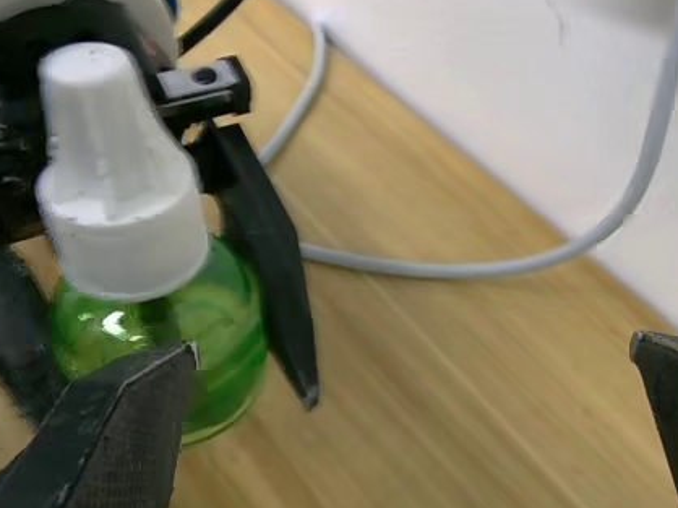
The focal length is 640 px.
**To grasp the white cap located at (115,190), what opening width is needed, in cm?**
2.7 centimetres.

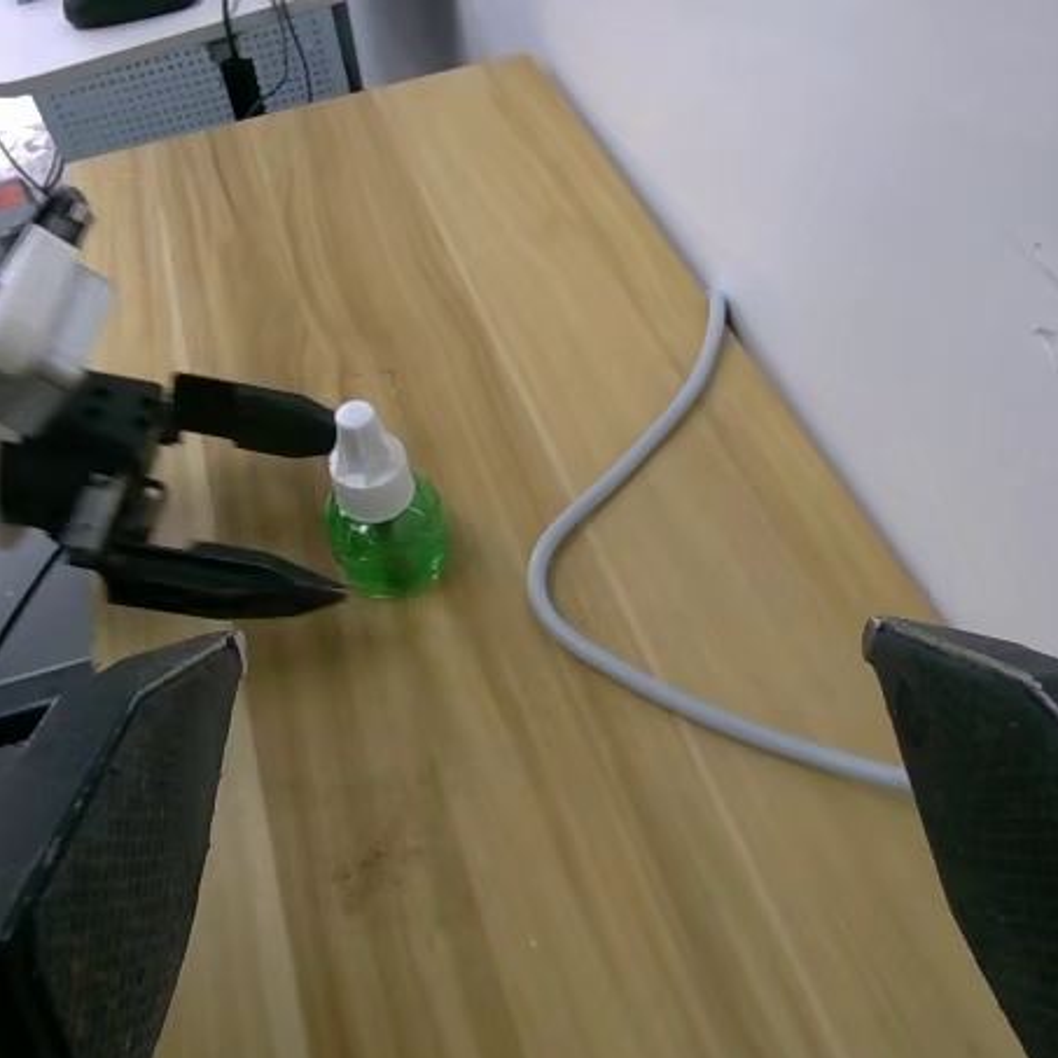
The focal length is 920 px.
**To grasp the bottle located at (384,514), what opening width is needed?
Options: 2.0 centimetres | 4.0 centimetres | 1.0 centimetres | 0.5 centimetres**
4.0 centimetres

